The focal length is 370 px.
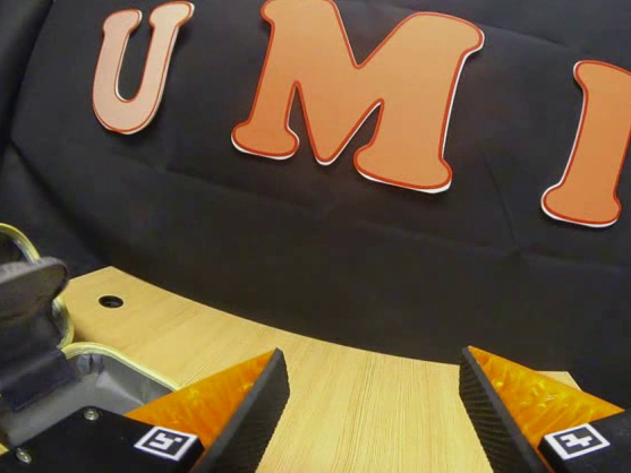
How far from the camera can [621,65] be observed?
0.353m

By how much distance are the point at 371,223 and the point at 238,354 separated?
0.342m

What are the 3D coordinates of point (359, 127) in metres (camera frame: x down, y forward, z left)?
(-0.177, 0.497, -0.061)

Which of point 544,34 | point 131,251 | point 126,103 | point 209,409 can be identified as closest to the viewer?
point 209,409

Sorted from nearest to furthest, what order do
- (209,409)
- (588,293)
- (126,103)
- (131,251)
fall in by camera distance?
(209,409)
(588,293)
(126,103)
(131,251)

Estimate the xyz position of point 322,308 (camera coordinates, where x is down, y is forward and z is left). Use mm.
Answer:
(145, 635, -9)

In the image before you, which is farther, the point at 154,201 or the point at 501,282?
the point at 154,201

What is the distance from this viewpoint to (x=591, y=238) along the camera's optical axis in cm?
45.2

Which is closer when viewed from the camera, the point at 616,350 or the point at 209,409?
the point at 209,409

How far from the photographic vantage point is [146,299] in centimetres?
69.2

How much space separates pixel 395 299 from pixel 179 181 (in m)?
0.441

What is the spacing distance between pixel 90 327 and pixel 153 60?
56.5cm

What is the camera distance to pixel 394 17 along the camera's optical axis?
1.440ft

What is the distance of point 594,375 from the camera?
0.527 metres

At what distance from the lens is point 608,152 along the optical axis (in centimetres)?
40.3

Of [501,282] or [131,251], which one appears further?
[131,251]

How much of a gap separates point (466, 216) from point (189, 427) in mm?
492

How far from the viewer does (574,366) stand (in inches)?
21.13

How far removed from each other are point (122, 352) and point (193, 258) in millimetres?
251

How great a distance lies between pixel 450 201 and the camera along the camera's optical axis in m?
0.498

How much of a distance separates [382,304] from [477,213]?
0.769ft

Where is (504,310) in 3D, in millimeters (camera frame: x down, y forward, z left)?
(150, 538, -308)

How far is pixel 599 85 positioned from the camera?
0.376 meters
